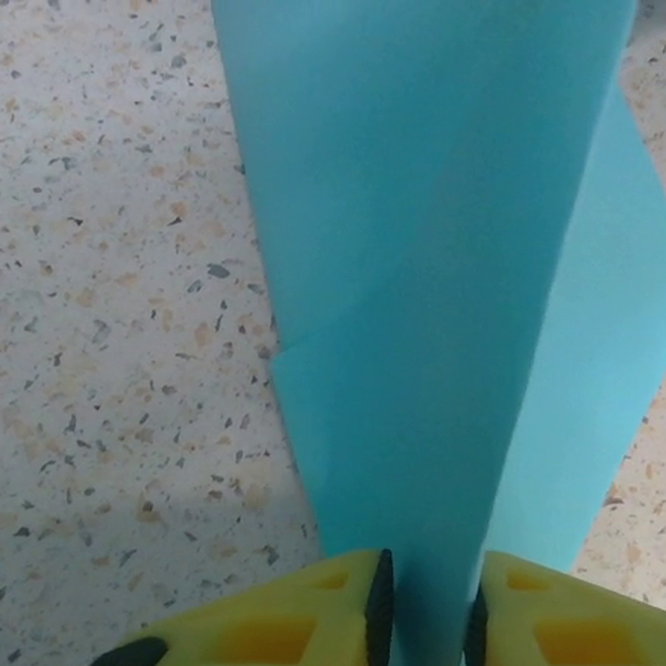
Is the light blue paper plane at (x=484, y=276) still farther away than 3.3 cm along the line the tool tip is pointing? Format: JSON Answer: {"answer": false}
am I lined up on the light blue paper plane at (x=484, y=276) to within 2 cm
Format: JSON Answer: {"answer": false}
